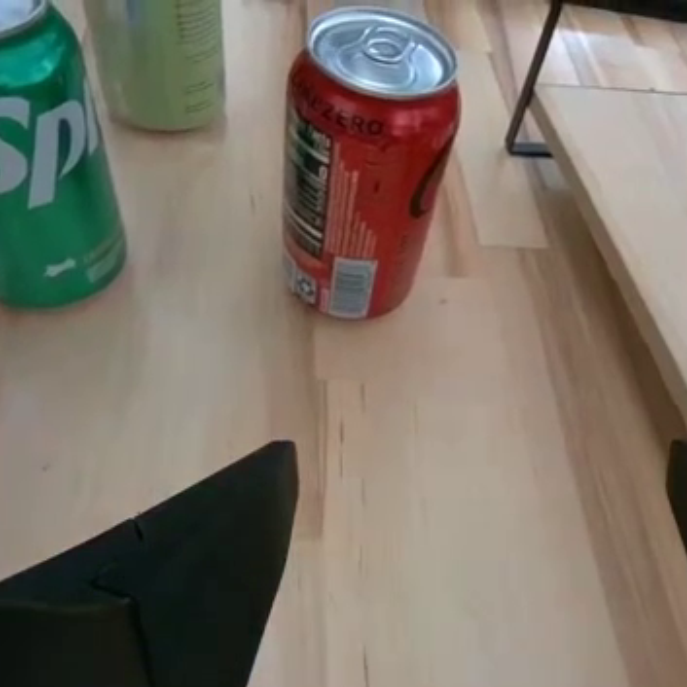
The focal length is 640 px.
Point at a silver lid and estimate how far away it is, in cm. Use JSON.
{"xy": [378, 49], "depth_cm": 22.1}
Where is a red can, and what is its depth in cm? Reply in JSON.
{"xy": [372, 88], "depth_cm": 20.8}
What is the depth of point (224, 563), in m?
0.08
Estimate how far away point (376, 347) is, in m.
0.30
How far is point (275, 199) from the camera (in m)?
0.34
